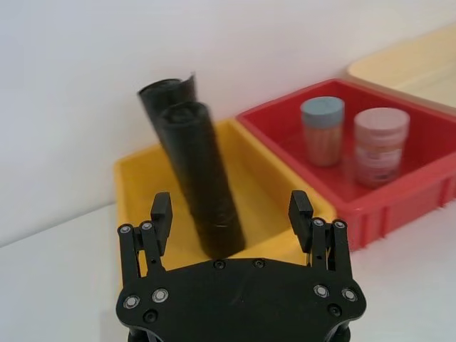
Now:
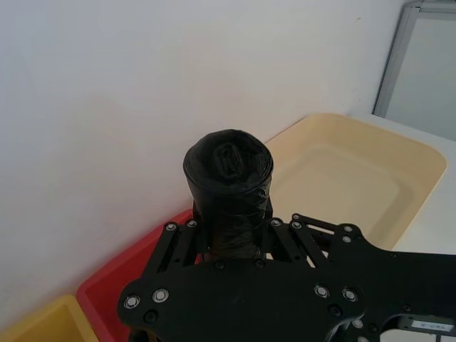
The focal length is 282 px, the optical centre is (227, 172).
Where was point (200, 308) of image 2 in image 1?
on the gripper
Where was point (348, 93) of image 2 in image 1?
out of view
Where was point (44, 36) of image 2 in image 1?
out of view
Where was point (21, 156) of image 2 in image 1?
out of view
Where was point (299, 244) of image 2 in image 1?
on the gripper
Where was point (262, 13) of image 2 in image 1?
out of view
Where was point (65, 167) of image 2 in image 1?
[225, 12]
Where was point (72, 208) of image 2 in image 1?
[225, 52]
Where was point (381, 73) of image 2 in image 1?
out of view
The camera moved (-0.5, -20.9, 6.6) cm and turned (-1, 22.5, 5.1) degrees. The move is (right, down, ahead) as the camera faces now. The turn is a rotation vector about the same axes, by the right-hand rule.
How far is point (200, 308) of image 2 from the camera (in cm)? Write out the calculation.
In image 1: it moves with the camera, so can't triangulate
Estimated depth ≈ 9.9 cm
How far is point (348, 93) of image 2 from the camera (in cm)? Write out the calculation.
In image 1: out of view, so can't triangulate
Estimated depth ≈ 68.8 cm
